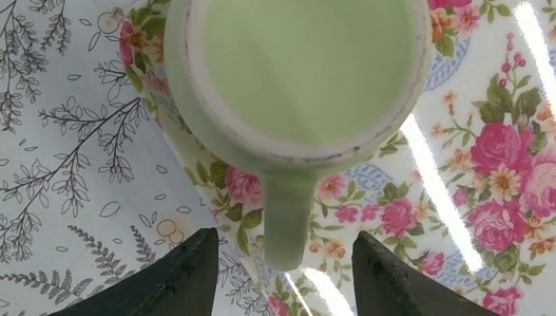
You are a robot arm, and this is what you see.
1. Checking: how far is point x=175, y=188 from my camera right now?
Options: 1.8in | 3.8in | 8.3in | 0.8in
8.3in
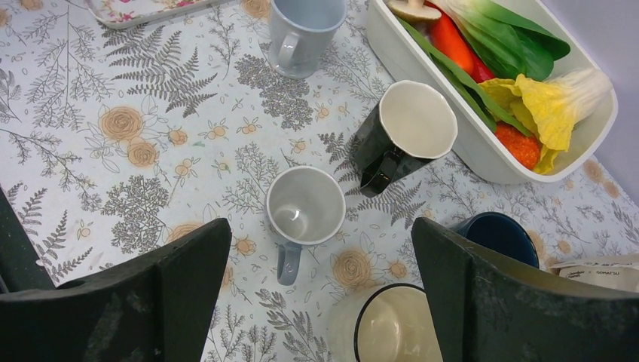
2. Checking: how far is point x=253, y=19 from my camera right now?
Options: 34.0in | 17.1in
17.1in
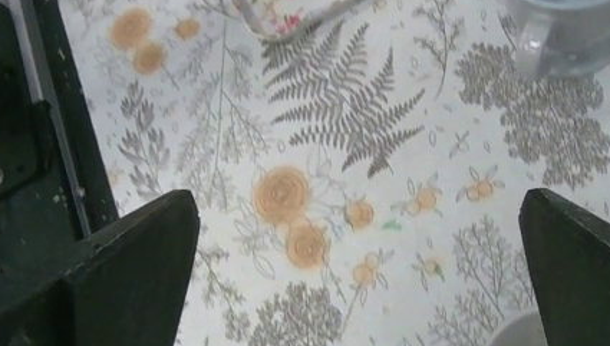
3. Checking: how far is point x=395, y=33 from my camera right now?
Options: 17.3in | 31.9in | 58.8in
17.3in
